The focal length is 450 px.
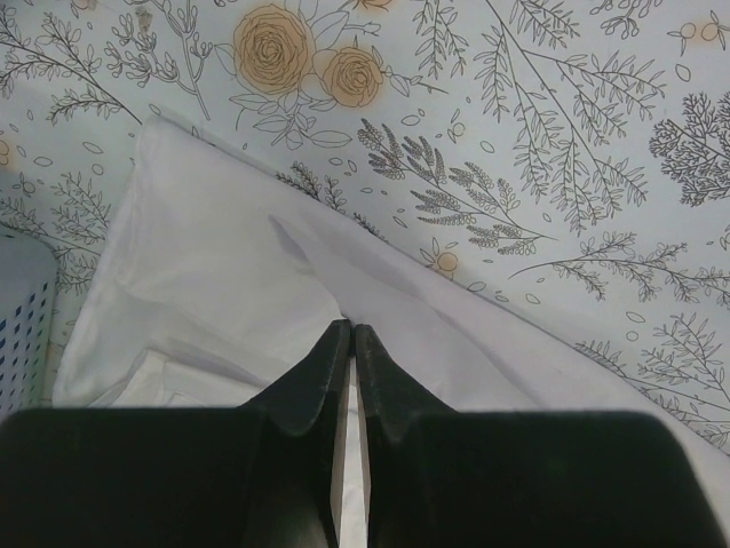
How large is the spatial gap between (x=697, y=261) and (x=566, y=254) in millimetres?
65

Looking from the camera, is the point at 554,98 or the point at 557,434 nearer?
the point at 557,434

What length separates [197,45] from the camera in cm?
21.6

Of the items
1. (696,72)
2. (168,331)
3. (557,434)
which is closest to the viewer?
(557,434)

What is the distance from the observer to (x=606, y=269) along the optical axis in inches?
9.25

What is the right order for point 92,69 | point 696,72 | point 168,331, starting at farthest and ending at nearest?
point 168,331 > point 92,69 > point 696,72

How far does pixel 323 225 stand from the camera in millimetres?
238

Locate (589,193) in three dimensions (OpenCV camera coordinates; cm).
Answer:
(11.1, -4.0, 22.3)

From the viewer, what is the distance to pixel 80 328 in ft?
0.888

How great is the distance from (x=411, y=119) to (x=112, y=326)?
0.215 m

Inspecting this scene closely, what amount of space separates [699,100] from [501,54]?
9.2 cm

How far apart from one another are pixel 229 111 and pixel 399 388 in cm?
18.7

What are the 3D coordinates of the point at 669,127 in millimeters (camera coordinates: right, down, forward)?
(142, -68, 211)

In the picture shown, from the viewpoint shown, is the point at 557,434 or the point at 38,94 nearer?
the point at 557,434

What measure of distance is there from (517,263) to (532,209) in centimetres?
2.9

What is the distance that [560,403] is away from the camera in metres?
0.258

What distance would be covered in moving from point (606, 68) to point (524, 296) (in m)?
0.115

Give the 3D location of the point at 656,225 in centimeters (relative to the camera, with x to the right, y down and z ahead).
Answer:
(14.6, -2.4, 22.6)

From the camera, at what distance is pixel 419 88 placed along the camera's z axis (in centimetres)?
21.5

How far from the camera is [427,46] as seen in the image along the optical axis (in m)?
0.208

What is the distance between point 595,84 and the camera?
0.680 feet

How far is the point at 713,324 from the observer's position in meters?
0.240

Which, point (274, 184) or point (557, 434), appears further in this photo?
point (274, 184)
